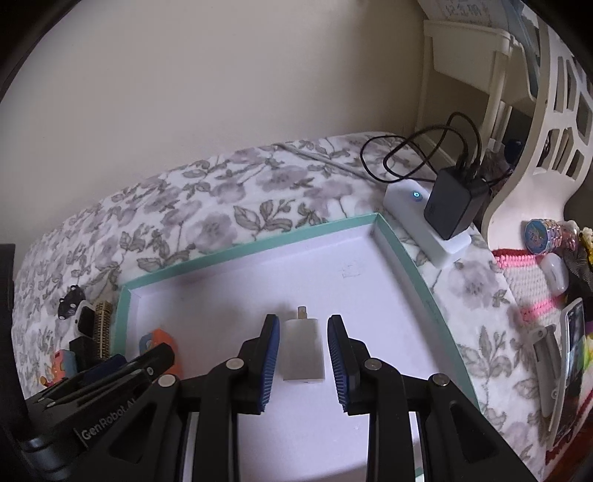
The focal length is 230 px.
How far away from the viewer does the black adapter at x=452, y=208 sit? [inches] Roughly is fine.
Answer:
7 inches.
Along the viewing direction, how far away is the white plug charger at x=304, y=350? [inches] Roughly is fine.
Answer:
5 inches.
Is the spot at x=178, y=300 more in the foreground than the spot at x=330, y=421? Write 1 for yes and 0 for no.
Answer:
0
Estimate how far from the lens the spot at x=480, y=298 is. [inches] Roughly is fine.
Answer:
7 inches.
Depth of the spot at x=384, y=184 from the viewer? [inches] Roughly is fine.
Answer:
11 inches.
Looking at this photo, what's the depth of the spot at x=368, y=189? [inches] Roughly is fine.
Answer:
11 inches.
